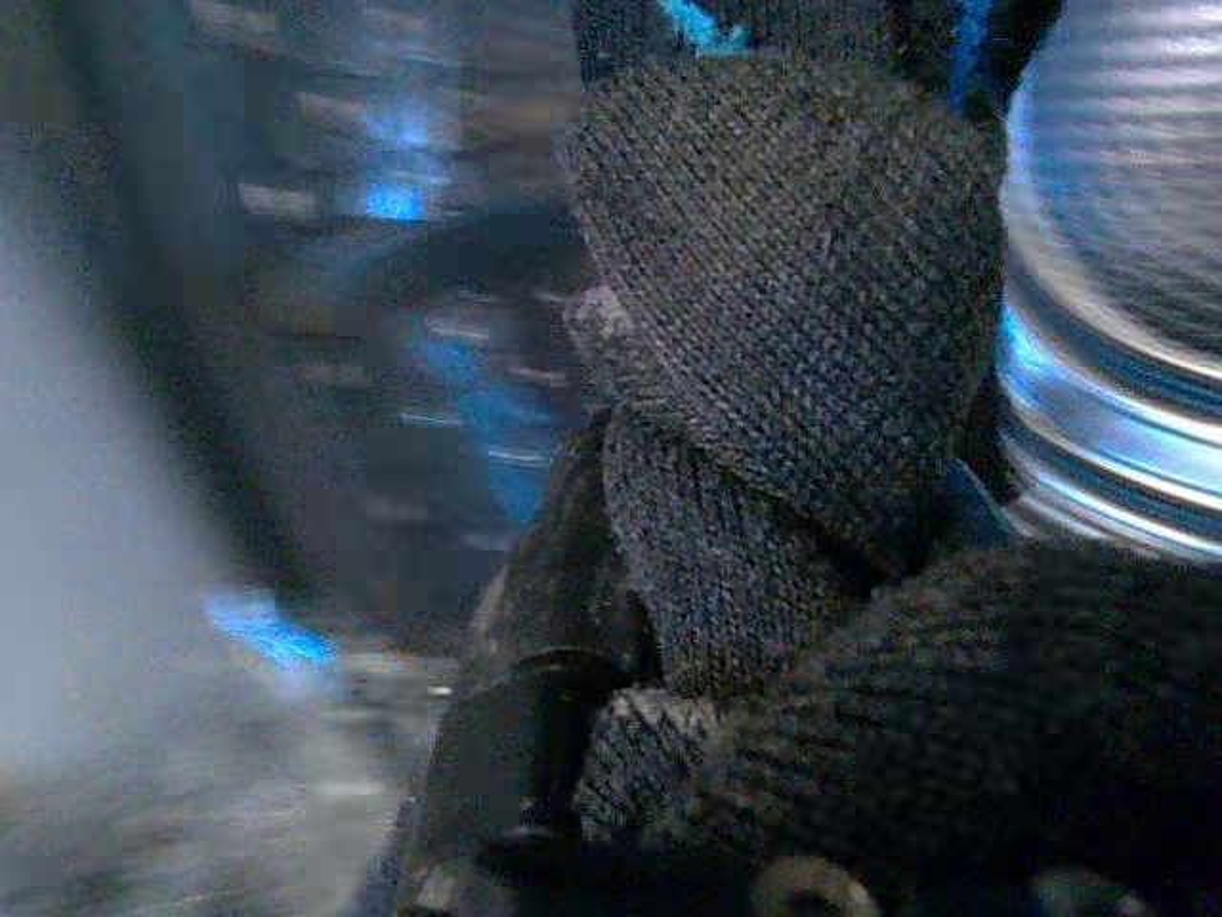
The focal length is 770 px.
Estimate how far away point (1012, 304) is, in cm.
48.2
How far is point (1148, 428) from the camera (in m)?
0.449
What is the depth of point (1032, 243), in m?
0.463
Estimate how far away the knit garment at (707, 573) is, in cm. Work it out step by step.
Physical span ≈ 2.1 cm
Endpoints: (604, 470), (793, 659)
Span in the image = √((793 - 604)² + (659 - 470)²) = 267 px
Distance = focal length × physical span / span in the image = 770 × 2.1 / 267 = 6.1 cm
